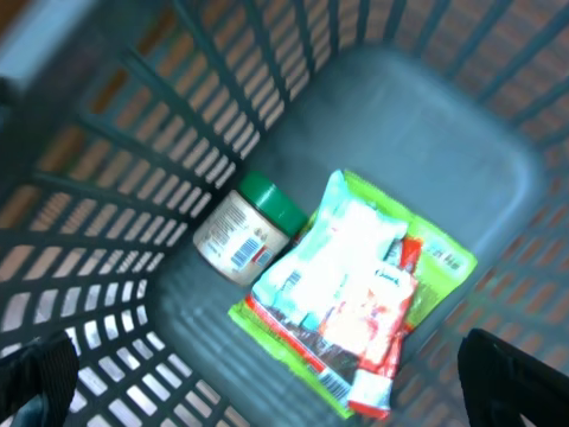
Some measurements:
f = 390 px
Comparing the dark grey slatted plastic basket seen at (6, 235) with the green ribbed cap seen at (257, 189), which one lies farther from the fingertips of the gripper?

the green ribbed cap

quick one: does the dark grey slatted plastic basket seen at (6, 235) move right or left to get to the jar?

right

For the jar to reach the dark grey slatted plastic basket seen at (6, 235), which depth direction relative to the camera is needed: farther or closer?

closer

